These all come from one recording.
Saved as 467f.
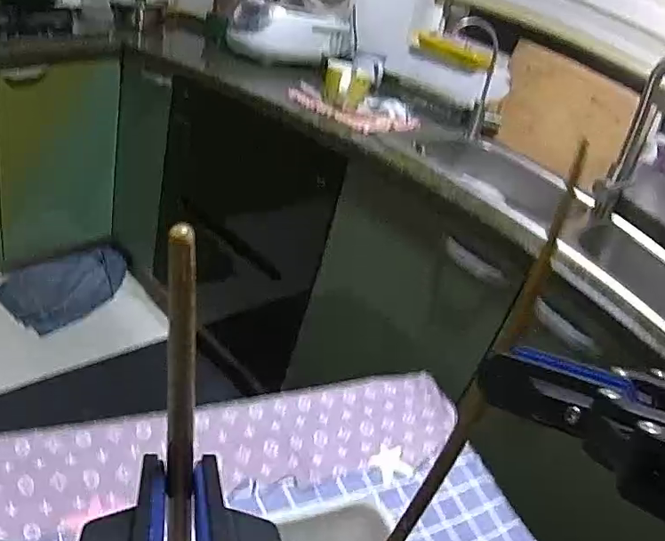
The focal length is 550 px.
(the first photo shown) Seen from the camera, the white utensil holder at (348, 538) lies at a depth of 24.9 cm.
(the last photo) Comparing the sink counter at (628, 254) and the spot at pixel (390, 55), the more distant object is the spot at pixel (390, 55).
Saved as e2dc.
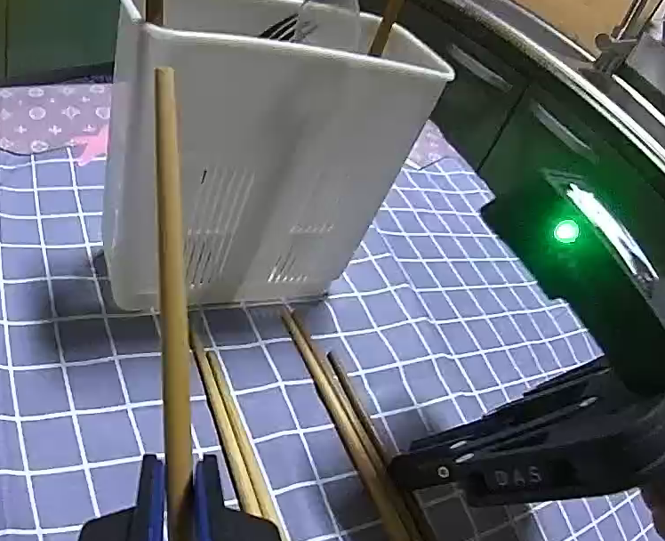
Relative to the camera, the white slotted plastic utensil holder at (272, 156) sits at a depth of 22.9 cm.
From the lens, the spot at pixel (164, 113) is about 13.1 cm away.
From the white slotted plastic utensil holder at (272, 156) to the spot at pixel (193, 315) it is 10.5 cm.
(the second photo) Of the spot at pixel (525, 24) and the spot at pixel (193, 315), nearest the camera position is the spot at pixel (193, 315).
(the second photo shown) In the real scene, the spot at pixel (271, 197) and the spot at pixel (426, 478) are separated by 14.6 cm, point to point.
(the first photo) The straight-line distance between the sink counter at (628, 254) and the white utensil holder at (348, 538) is 93.4 cm.
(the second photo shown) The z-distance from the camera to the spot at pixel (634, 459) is 14.1 cm.
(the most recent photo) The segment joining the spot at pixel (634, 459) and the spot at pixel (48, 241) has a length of 30.0 cm.
